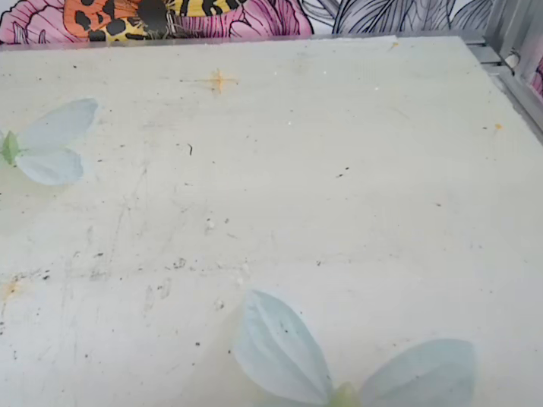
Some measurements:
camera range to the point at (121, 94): 34.8 centimeters
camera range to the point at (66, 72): 36.4 centimeters
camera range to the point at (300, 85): 36.7 centimeters
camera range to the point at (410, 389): 21.6 centimeters
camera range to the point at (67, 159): 29.9 centimeters
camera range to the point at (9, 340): 21.8 centimeters
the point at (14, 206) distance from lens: 27.1 centimeters
